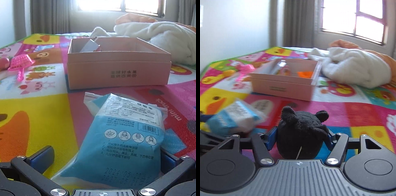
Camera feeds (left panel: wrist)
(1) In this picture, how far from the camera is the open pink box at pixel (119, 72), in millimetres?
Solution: Its depth is about 267 mm.
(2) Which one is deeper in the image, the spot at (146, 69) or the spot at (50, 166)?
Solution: The spot at (146, 69) is more distant.
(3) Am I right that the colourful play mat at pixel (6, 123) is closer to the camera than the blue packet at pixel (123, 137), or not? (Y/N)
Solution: N
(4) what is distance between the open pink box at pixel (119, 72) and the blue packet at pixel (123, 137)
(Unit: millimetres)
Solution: roughly 178 mm
